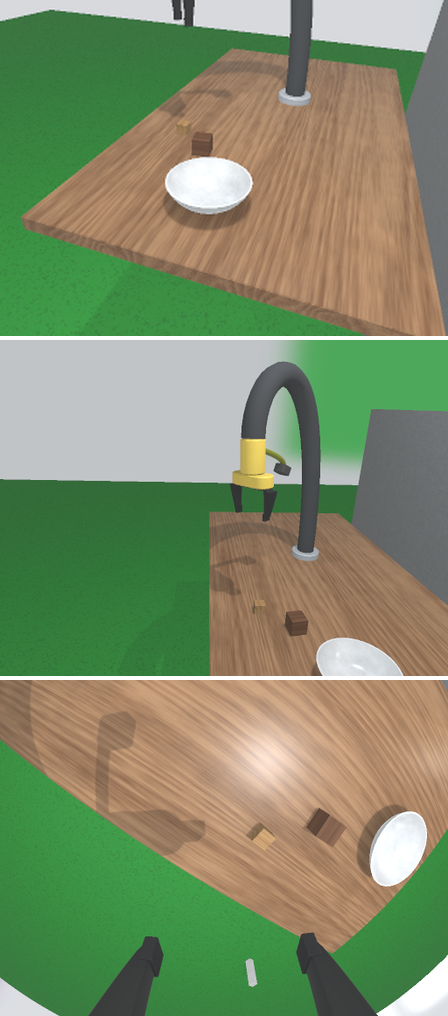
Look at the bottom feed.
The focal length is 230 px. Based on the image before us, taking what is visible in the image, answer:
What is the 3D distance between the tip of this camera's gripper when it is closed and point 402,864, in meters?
0.426

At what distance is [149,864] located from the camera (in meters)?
1.231

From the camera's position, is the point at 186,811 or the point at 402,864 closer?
the point at 186,811

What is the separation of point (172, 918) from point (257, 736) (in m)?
1.326

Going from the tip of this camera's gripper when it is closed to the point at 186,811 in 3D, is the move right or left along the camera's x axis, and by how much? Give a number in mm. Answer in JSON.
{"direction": "left", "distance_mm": 58}

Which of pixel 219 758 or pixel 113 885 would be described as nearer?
pixel 219 758

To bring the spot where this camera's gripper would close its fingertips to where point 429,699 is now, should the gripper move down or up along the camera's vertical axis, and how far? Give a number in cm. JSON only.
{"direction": "up", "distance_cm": 33.8}

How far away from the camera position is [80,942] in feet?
4.944

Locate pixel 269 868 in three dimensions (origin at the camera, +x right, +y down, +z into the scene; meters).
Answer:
(0.075, 0.034, 0.369)

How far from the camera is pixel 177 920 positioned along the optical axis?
1.412 metres

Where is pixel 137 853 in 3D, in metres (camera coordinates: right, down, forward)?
(-0.474, 0.026, 1.197)

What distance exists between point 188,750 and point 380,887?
1.494 ft

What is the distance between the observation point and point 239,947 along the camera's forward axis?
60.84 inches

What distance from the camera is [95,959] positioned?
1595 mm

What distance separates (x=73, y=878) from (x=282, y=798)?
56.60 inches

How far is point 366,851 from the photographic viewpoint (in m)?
0.366

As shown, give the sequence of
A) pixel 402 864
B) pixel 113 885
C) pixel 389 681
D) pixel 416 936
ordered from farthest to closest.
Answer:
1. pixel 416 936
2. pixel 113 885
3. pixel 402 864
4. pixel 389 681

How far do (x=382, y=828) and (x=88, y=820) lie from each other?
1282mm

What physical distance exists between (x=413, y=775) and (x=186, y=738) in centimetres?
40.0

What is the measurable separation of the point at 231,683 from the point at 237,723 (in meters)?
0.059

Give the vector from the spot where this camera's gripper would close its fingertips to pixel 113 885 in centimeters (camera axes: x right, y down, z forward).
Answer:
(-68.4, 17.1, 115.6)

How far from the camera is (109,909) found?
136.1 centimetres

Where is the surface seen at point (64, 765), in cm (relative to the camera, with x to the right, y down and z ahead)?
(-24.8, -12.8, 27.8)

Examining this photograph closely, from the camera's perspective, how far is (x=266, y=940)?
1.529 metres

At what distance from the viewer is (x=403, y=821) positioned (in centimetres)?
33.0

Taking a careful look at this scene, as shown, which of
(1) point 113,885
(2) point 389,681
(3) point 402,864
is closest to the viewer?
(2) point 389,681
